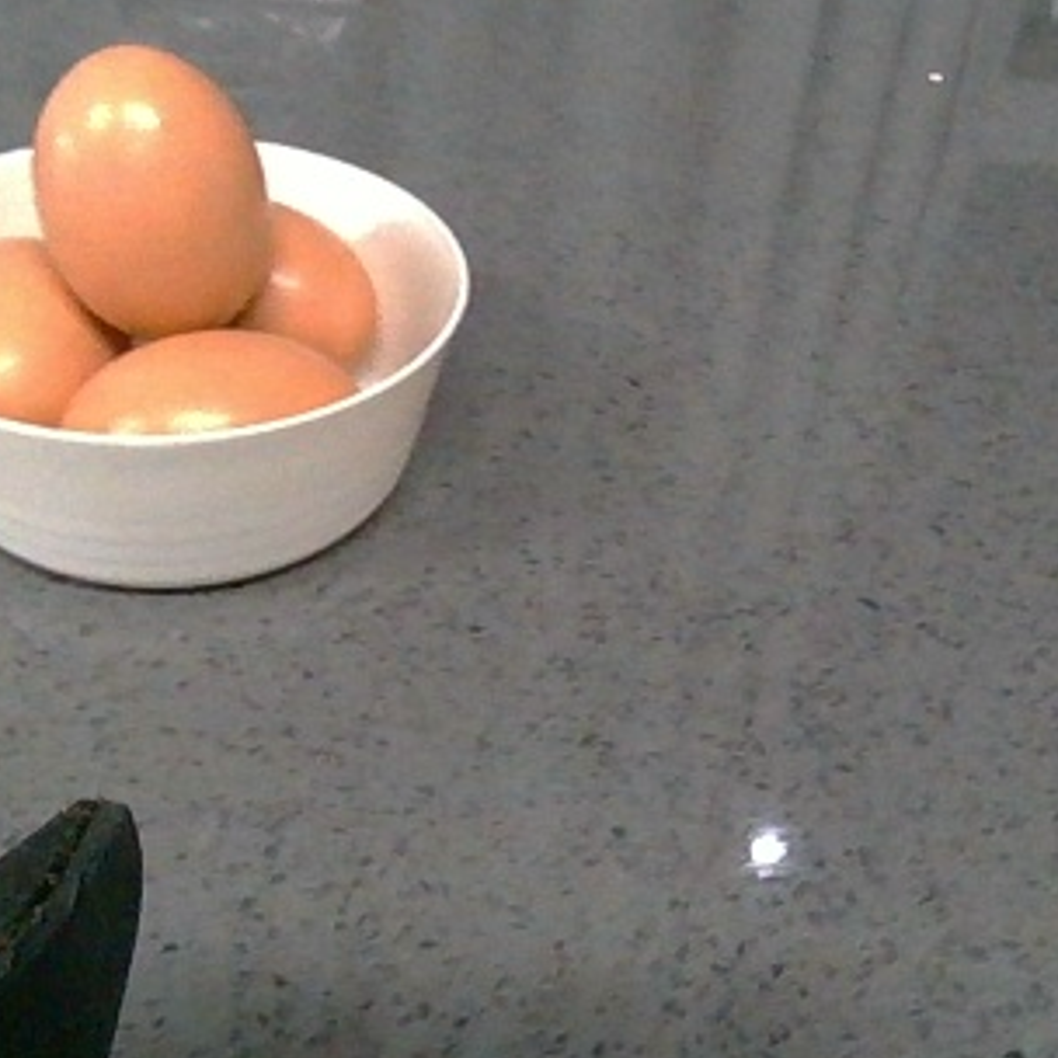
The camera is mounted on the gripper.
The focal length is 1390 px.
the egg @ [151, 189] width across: 4 cm
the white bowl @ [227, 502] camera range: 24 cm
